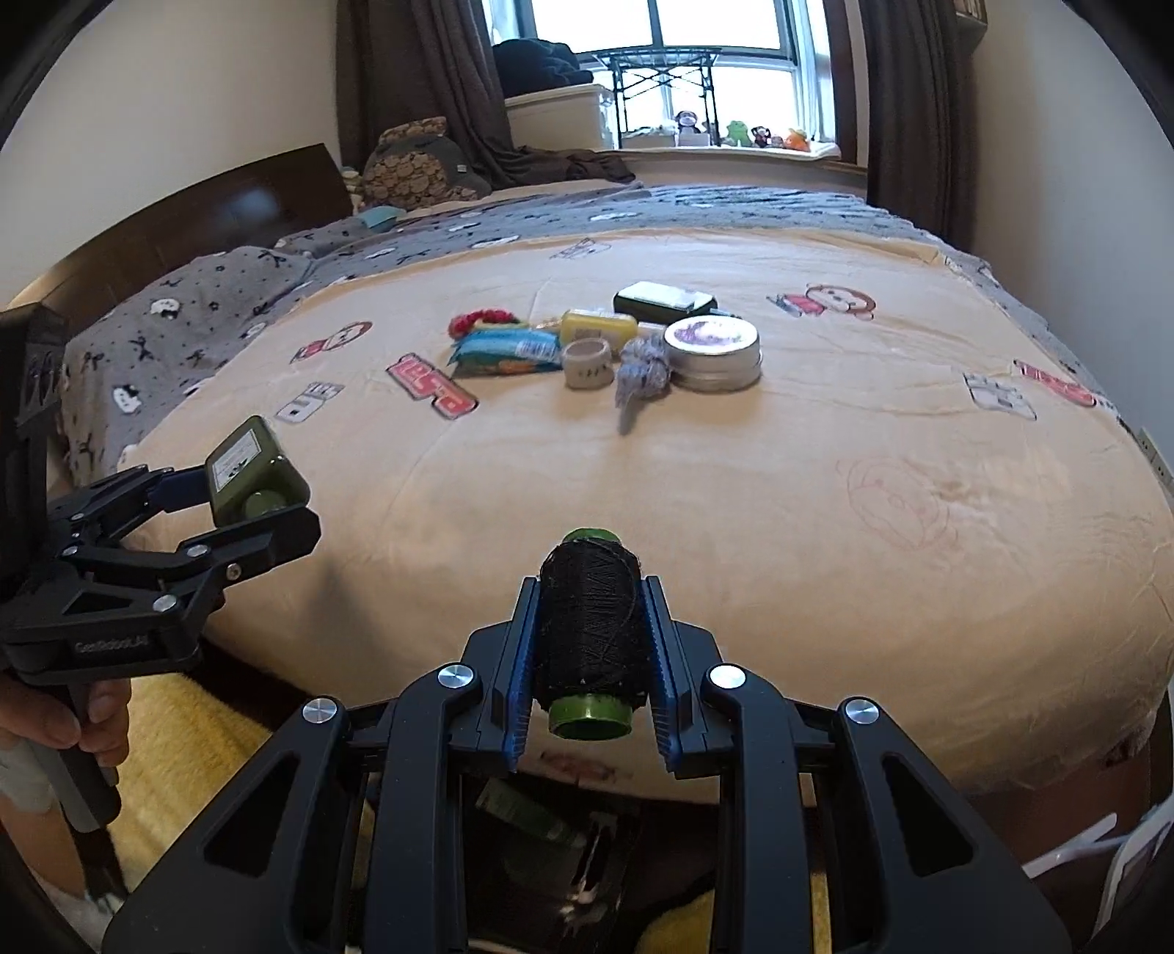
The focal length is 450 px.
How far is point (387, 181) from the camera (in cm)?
141.6
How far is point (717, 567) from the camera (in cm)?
18.9
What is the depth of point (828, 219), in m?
0.648
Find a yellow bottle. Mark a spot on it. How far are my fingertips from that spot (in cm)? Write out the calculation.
Where the fingertips would meet: pixel (590, 606), depth ≈ 12.9 cm
Yellow bottle: pixel (580, 323), depth ≈ 32.0 cm
Forward = object depth - fingertip depth = 32.0 - 12.9 = 19.1 cm
Right of the fingertips ≈ -0.5 cm
Down from the fingertips ≈ -15.4 cm
Total distance = sqrt(forward^2 + right^2 + down^2) = sqrt(19.1^2 + (-0.5)^2 + (-15.4)^2) = 24.5 cm
